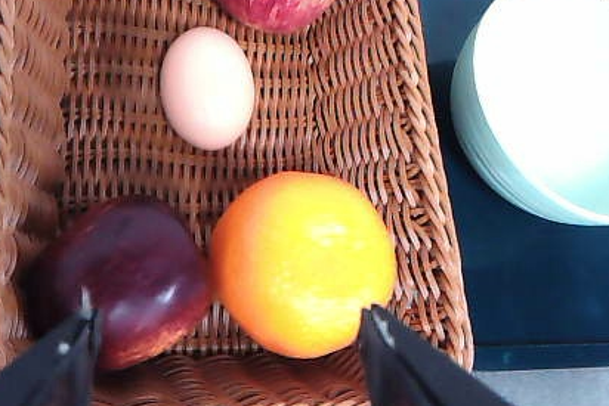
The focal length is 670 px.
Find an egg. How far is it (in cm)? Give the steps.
Location: (206, 86)
Edge pixels: (206, 27), (206, 149)
Size in the image = 149 - 27 = 122 px
Actual size: about 5.7 cm
Distance = focal length * actual size / size in the image = 670 * 5.7 / 122 = 31.3 cm
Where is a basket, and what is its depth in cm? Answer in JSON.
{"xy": [71, 129], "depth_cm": 30.7}
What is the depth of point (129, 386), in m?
0.257
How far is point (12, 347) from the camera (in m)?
0.233
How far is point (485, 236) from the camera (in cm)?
37.7
